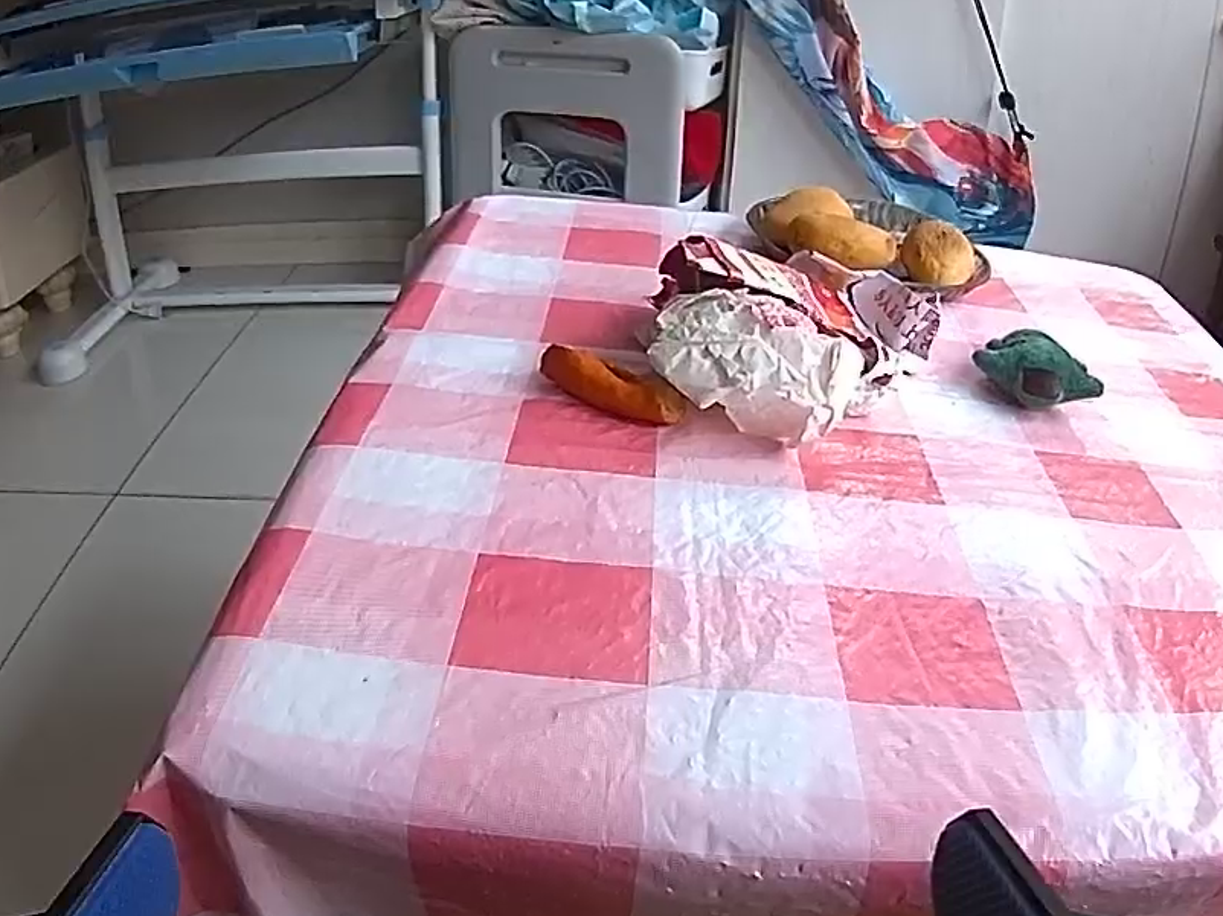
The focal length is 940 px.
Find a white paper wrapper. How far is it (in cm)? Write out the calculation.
Pixel: (747, 354)
Endpoints: (663, 308), (844, 414)
Apparent span = sqrt((844 - 663)^2 + (414 - 308)^2) = 210 px
Real span ≈ 8.6 cm
Distance = focal length * real span / apparent span = 940 * 8.6 / 210 = 38.5 cm
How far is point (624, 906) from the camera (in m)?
0.22
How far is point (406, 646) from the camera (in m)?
0.27
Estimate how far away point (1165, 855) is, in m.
0.20
